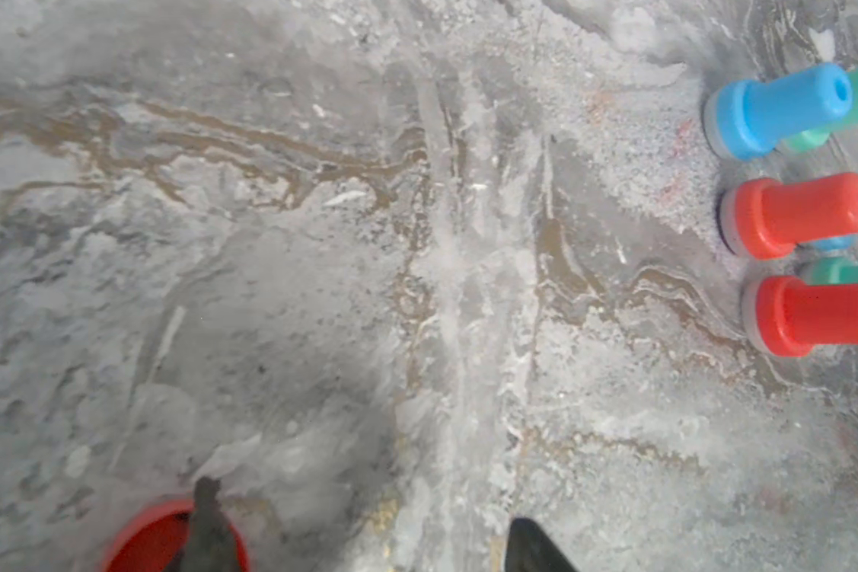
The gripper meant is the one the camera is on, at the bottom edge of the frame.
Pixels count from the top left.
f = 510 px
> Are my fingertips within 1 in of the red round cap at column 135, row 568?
No.
